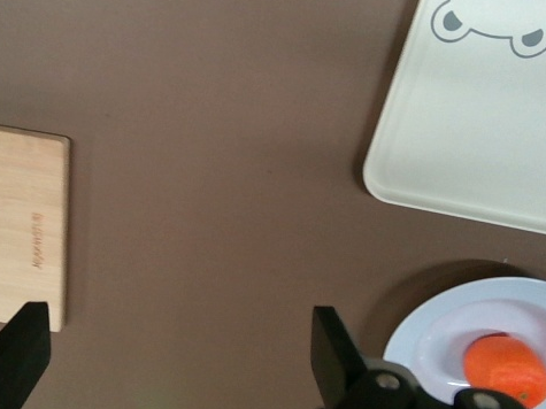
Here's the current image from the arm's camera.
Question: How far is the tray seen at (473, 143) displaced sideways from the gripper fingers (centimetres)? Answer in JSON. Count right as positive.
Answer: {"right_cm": 25.6}

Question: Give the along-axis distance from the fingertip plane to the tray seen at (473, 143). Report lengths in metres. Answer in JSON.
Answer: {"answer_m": 0.255}

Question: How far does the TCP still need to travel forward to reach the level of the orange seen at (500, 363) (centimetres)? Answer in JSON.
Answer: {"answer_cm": 27.6}

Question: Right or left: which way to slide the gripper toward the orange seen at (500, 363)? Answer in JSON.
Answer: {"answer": "right"}

